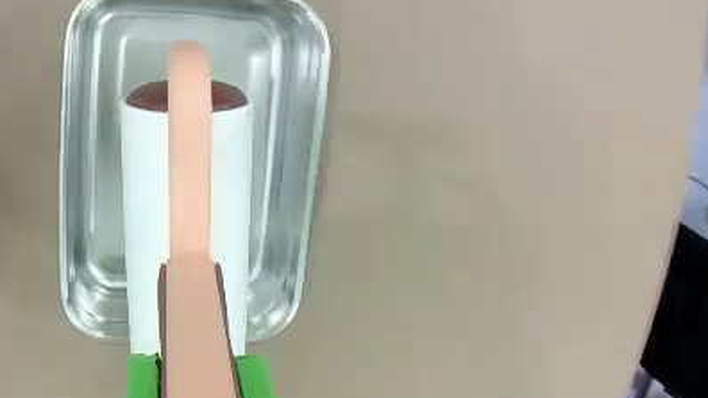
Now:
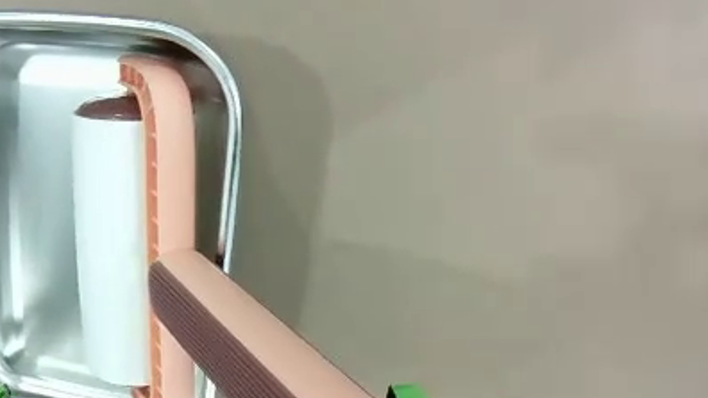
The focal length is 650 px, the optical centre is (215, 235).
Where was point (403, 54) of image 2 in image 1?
[376, 17]
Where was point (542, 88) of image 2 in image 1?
[456, 35]
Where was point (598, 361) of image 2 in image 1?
[504, 209]
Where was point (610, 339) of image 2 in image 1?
[510, 194]
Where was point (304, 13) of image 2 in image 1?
out of view
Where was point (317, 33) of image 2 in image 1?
[325, 5]
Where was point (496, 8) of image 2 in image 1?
out of view
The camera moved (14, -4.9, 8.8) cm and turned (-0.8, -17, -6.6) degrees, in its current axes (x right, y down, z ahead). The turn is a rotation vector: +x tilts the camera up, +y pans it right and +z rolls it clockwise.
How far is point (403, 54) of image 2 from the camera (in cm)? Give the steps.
In image 1: (376, 17)
Lens distortion: too large to triangulate
Depth ≈ 22.4 cm
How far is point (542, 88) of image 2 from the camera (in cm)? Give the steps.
In image 1: (456, 35)
Lens distortion: too large to triangulate
Depth ≈ 21.8 cm
